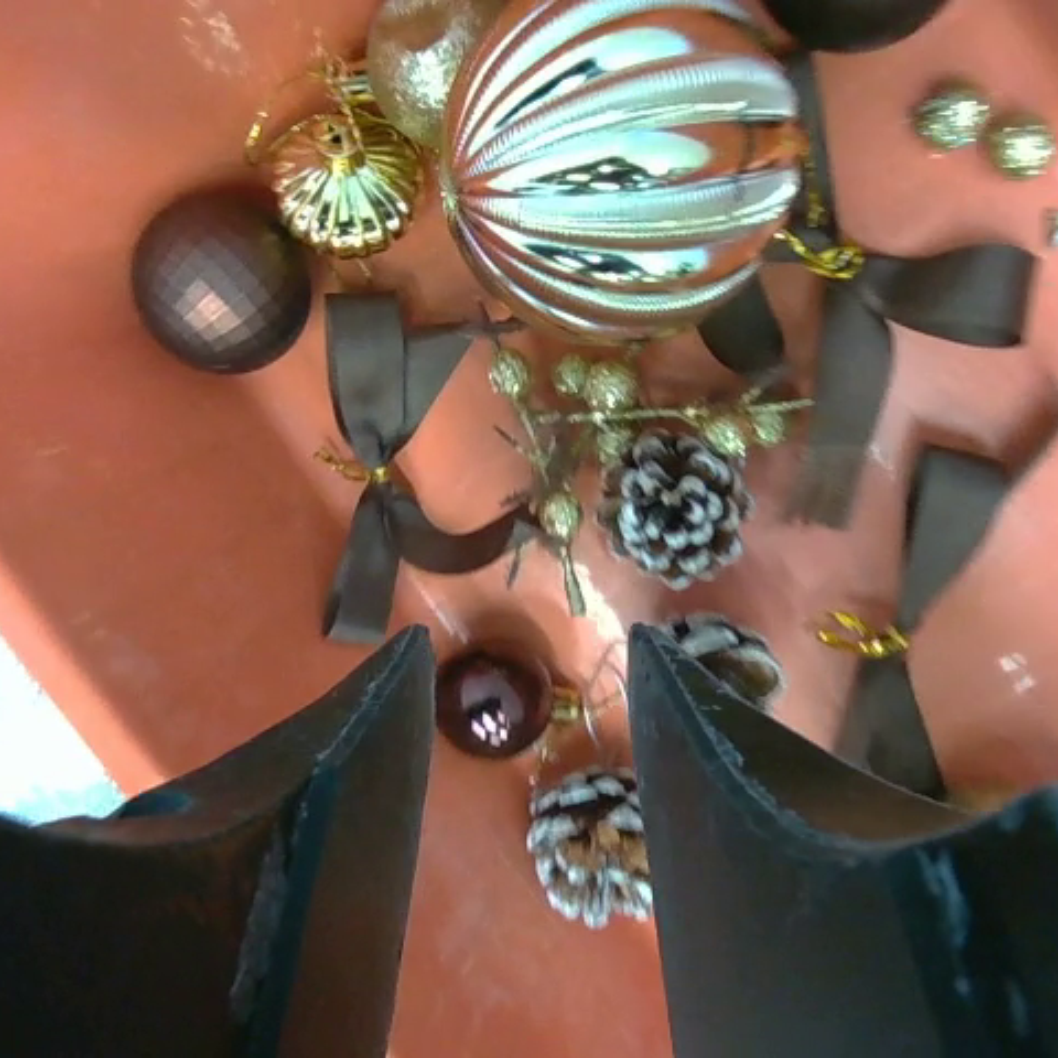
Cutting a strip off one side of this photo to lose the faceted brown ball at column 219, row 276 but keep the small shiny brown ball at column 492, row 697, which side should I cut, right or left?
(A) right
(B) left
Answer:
B
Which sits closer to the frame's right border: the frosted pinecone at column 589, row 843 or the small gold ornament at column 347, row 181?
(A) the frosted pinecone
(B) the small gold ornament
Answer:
A
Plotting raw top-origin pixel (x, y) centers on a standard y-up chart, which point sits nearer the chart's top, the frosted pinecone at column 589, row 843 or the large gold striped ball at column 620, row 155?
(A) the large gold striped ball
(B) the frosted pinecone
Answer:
B
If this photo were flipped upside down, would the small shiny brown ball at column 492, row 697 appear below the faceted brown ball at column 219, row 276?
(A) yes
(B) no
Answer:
B
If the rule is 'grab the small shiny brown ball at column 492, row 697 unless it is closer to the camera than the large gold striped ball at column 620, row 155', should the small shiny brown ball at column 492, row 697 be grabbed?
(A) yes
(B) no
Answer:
A
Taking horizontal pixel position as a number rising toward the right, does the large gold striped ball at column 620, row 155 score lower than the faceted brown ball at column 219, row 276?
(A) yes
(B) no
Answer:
B
